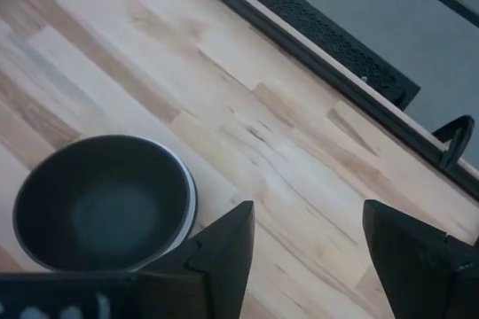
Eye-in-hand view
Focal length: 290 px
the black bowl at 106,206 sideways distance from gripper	Left by 209 millimeters
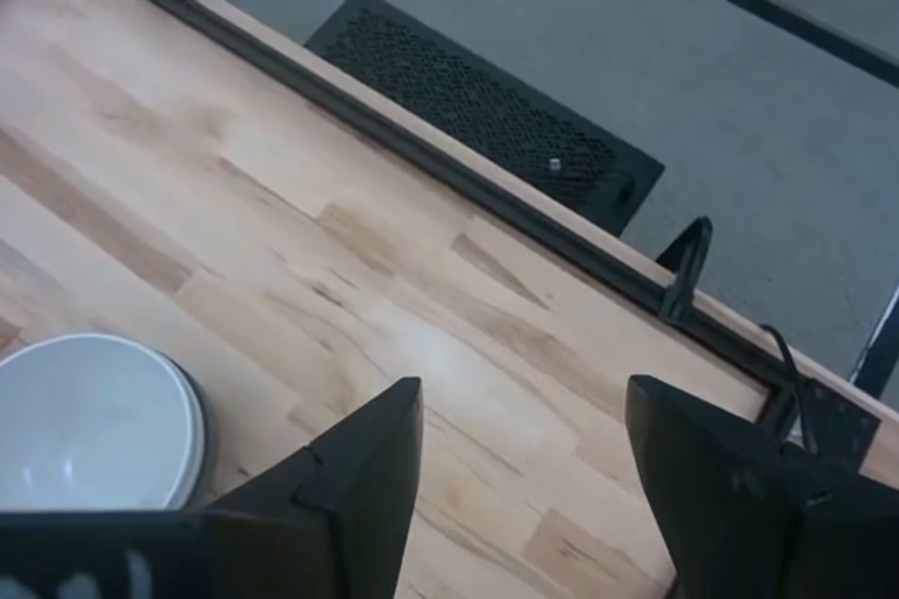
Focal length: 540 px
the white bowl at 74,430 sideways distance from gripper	Left by 281 millimeters
